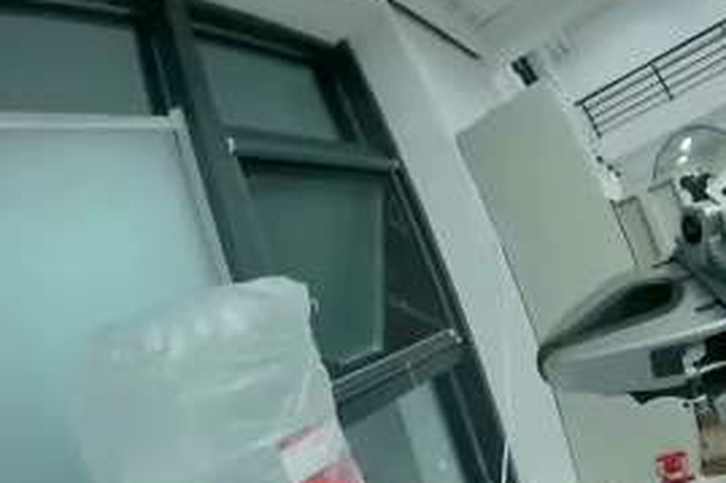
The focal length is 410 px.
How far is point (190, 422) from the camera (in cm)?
30.7
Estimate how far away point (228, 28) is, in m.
1.44
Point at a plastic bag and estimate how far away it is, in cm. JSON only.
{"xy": [203, 395], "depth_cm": 31.5}
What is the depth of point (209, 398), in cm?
31.6
